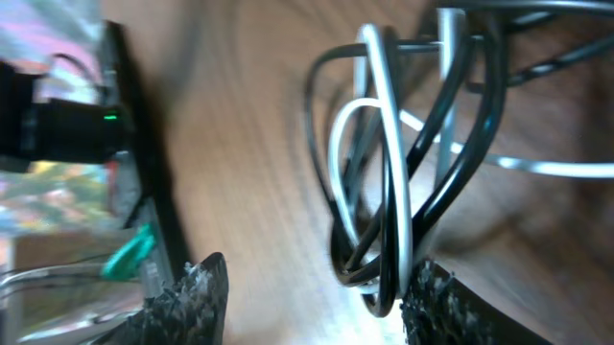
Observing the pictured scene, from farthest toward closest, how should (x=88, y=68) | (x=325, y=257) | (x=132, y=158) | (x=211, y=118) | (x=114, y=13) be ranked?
(x=88, y=68), (x=114, y=13), (x=132, y=158), (x=211, y=118), (x=325, y=257)

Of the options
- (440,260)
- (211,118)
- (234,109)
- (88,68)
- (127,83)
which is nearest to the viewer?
(440,260)

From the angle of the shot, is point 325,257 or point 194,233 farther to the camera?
point 194,233

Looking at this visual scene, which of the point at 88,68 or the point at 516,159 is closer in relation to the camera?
the point at 516,159

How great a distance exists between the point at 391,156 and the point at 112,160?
31.5 cm

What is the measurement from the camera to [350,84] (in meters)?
0.159

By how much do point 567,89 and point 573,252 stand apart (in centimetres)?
5.2

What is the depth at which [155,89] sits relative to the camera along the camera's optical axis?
13.14 inches

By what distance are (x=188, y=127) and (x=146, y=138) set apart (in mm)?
72

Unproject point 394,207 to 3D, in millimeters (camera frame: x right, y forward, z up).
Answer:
(25, 86, -10)

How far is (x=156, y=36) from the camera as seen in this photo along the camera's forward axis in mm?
344

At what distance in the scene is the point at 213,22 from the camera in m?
0.259

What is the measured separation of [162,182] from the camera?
29.6 cm

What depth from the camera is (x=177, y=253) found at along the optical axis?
25.9 cm

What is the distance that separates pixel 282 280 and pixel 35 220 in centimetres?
138.5

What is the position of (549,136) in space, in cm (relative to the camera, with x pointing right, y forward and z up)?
(8.1, 10.2, 1.1)

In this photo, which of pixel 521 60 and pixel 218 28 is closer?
pixel 521 60

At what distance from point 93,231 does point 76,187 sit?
0.969ft

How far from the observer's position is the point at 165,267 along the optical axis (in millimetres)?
254

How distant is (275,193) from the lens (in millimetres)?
193

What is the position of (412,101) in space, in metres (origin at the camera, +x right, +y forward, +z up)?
(0.047, 0.136, 0.031)

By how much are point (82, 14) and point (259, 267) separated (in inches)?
32.62

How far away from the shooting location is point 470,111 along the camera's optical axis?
0.392ft
